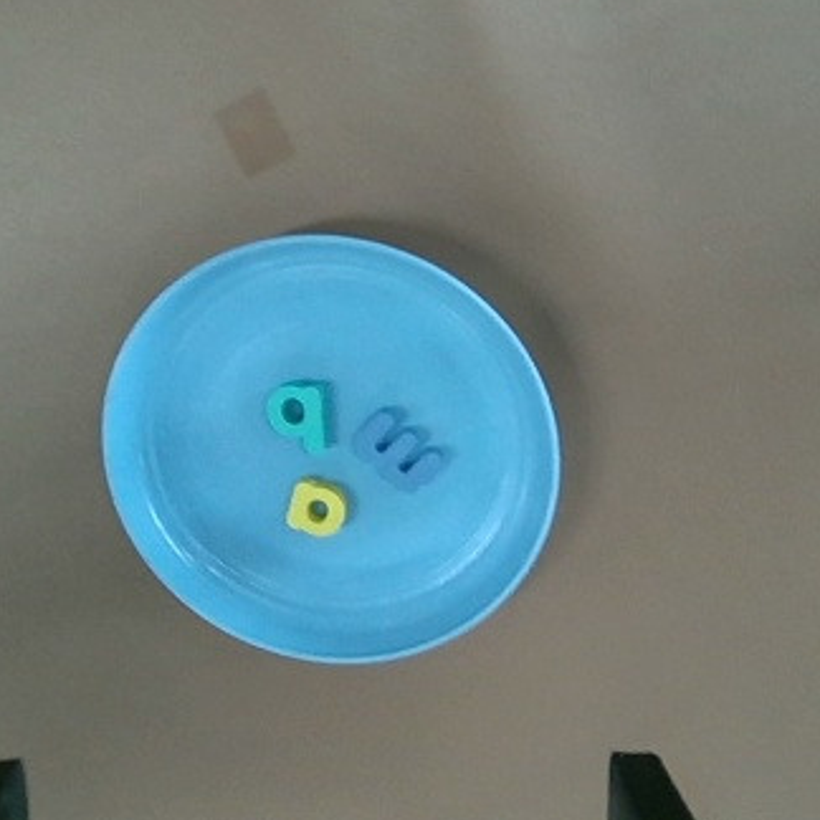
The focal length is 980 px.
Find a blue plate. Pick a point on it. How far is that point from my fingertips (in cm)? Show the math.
Where the fingertips would meet: pixel (323, 774), depth ≈ 16.4 cm
Blue plate: pixel (353, 317), depth ≈ 41.6 cm
Ahead = object depth − fingertip depth = 41.6 − 16.4 = 25.2 cm
Right of the fingertips ≈ -0.3 cm
Down from the fingertips ≈ -9.8 cm
Straight-line distance = √(ahead² + right² + down²) = √(25.2² + (-0.3)² + (-9.8)²) = 27.0 cm
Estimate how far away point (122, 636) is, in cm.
49.2
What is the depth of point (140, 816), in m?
0.53
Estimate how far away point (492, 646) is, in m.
0.47
